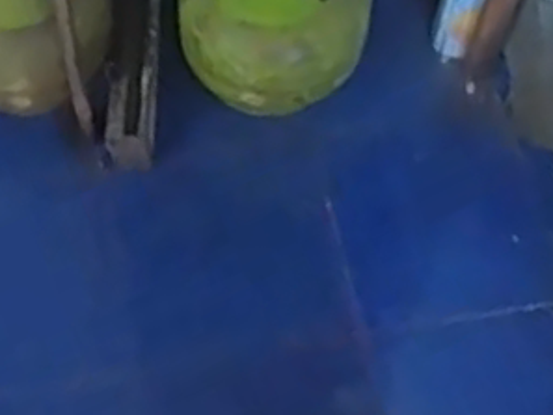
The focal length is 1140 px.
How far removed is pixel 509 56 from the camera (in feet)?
5.035

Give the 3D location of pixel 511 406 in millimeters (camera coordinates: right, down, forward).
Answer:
(292, 250, 1485)

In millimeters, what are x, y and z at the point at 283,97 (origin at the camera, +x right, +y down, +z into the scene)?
(9, -146, 1523)

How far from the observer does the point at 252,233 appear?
1495 mm

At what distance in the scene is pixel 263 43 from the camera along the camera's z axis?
1.428m

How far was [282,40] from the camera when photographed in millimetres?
1427

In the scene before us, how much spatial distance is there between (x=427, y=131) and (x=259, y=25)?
351 millimetres

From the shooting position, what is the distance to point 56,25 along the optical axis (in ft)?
4.535

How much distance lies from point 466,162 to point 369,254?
0.598 feet

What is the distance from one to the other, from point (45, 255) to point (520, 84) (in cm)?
66.9

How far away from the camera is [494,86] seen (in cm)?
157.7

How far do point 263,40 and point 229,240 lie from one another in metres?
0.266

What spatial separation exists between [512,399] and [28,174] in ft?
2.310

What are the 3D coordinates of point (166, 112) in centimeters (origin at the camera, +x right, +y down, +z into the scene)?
(-15.1, -13.1, 156.3)

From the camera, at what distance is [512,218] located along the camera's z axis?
154.1 centimetres

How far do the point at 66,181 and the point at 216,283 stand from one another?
0.264m

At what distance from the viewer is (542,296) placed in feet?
4.782

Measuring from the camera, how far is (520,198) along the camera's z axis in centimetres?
154.2
